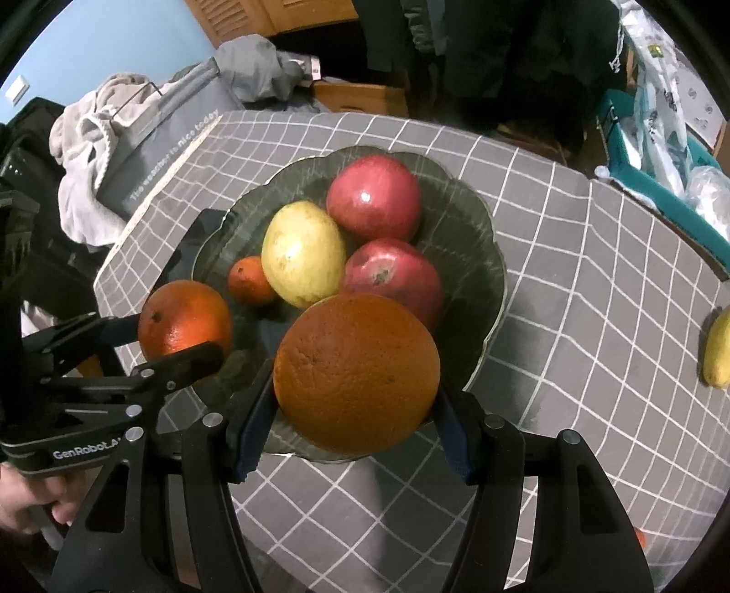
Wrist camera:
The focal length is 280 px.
> What depth does the camera see the spot at <317, 67> at? Roughly is fine. Spell it out.
sixty-five centimetres
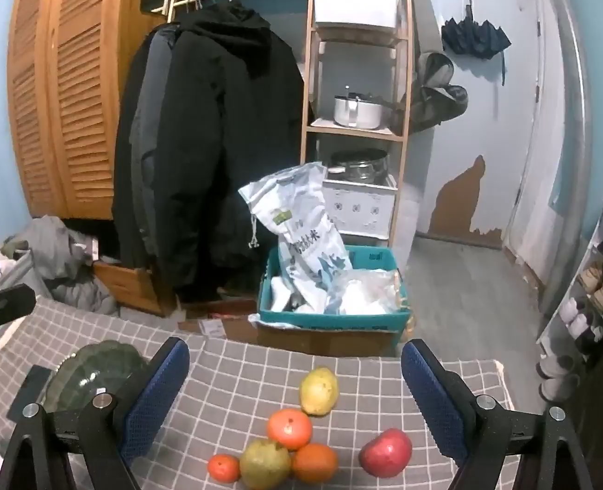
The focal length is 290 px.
> What depth does the camera see the spot at <244, 255> at? Roughly is fine. Spell it out.
seventy-five centimetres
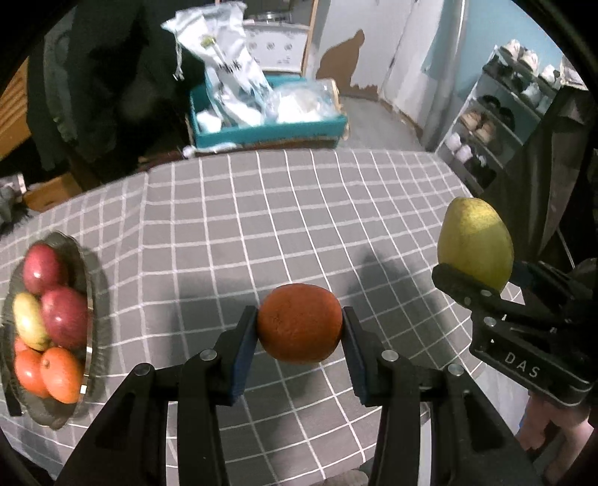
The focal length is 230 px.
> What depth does the camera see the spot at <384, 91> at? Roughly is fine. Spell it out.
one hundred forty-two centimetres
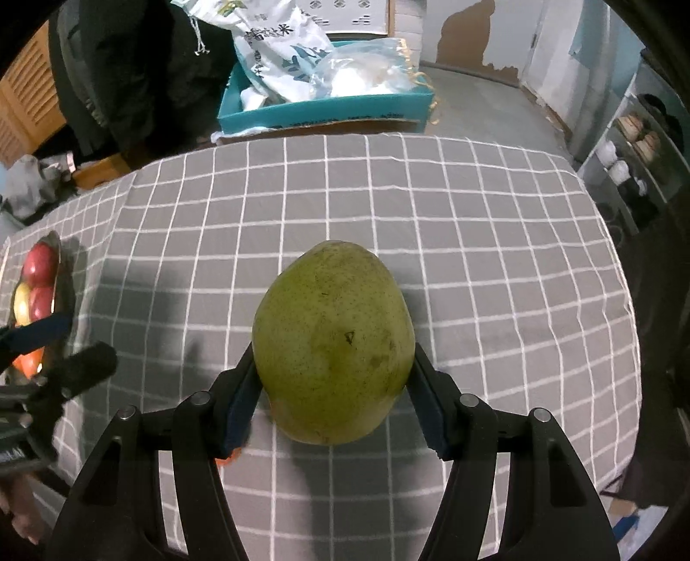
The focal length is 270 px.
> What depth does the camera see the spot at <288, 58> at? Roughly is fine. Spell it out.
thirty-two centimetres
